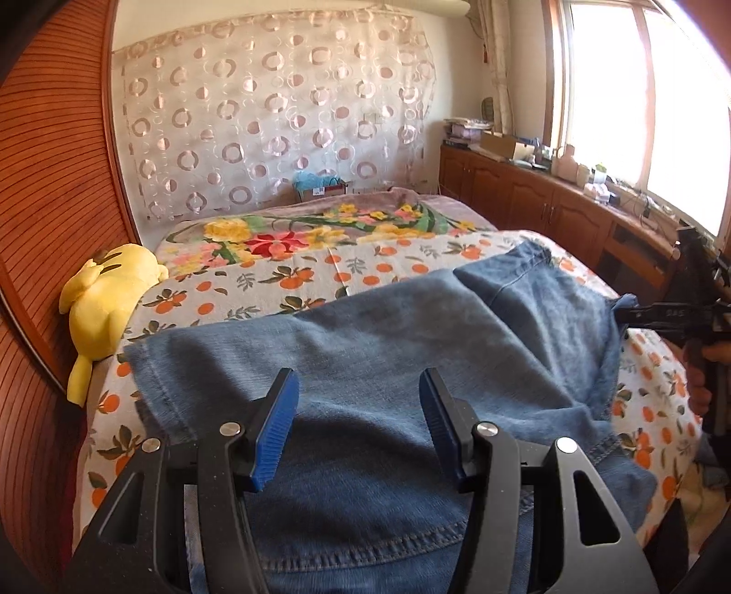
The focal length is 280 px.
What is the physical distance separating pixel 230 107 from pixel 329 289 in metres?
1.75

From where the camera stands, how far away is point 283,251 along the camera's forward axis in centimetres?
91.6

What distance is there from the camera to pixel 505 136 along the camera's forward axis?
1.41 meters

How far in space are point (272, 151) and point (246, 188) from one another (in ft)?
0.99

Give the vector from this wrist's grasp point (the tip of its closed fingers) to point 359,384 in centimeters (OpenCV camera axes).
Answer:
(0.0, 1.1, 3.6)

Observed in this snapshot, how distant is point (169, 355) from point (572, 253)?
1579 millimetres

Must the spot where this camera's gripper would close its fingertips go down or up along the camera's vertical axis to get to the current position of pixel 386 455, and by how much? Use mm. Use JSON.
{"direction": "down", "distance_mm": 39}

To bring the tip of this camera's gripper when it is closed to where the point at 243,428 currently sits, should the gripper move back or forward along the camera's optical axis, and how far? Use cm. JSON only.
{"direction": "back", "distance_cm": 5.5}

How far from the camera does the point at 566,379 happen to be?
0.20 m

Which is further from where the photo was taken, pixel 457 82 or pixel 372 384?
pixel 457 82

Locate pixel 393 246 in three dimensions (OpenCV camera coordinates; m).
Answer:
(0.046, -0.084, 0.383)

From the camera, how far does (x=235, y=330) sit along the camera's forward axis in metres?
0.17

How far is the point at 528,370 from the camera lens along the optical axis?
0.17 m

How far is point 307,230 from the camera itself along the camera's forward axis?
1.03 m

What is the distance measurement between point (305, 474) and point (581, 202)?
59.92 inches

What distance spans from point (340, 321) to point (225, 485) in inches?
6.03

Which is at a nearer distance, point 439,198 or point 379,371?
point 379,371

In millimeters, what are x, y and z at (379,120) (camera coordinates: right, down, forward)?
(139, -1278, 1635)

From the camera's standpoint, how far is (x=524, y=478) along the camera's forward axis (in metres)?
0.06

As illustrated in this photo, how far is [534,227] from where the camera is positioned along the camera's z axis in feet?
4.33

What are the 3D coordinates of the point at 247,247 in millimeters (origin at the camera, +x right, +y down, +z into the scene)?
(-392, -214, 932)

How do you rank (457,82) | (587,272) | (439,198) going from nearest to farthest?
(587,272), (439,198), (457,82)

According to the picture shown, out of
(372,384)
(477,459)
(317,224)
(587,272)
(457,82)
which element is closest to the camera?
(477,459)

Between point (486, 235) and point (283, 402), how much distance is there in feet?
1.43

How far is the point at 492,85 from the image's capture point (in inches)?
57.10

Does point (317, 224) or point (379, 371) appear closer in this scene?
point (379, 371)

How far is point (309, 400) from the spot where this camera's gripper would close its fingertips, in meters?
0.04
